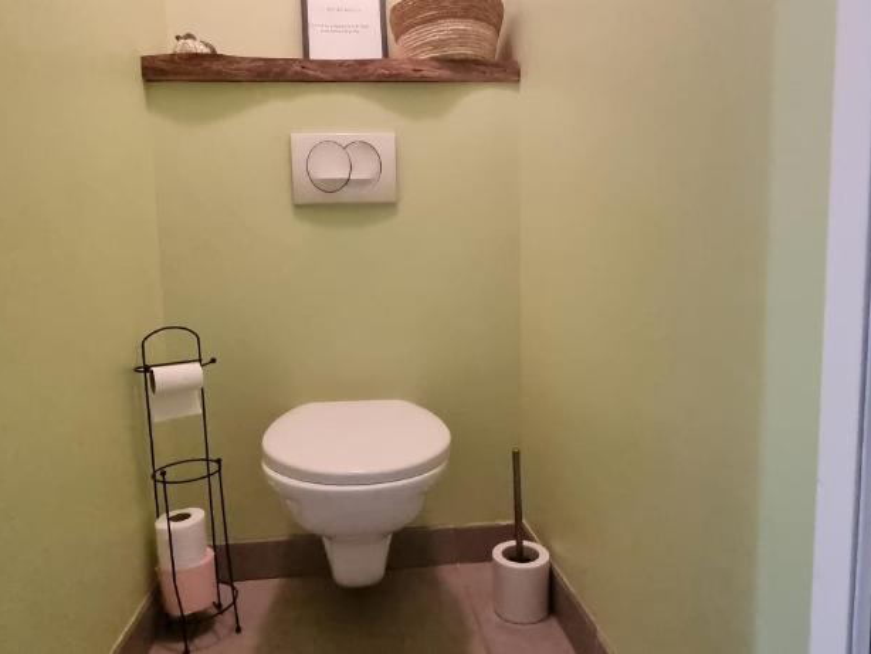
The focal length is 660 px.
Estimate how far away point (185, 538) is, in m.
1.474
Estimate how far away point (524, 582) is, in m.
1.510
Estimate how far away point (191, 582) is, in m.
1.478
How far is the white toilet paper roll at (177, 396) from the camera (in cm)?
146.3
